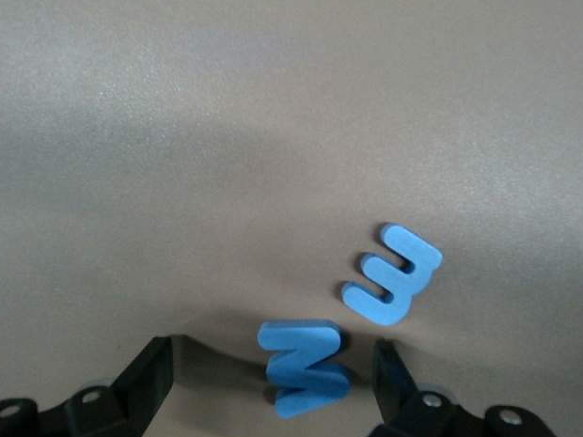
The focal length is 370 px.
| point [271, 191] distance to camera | 14.0 cm |
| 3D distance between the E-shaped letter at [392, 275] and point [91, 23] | 14.7 cm |
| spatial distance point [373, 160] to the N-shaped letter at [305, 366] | 8.4 cm |
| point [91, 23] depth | 13.6 cm |
